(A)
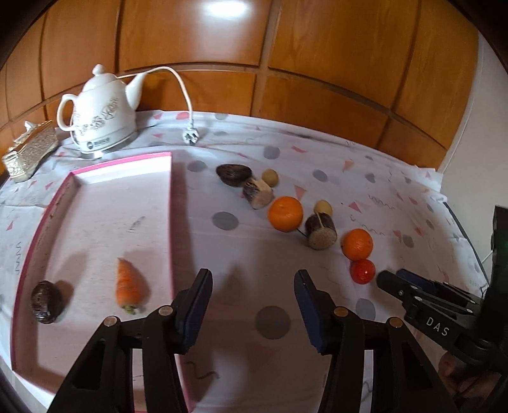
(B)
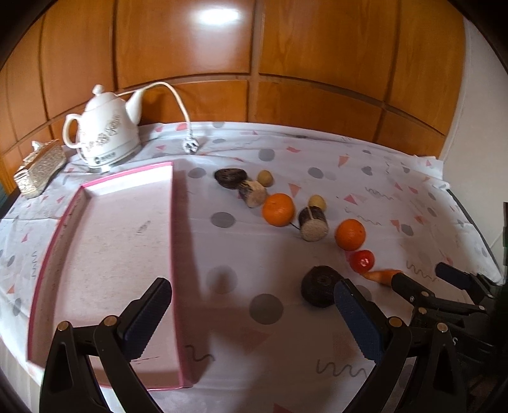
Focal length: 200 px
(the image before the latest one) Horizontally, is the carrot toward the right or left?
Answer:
Left
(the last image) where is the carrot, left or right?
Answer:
Right
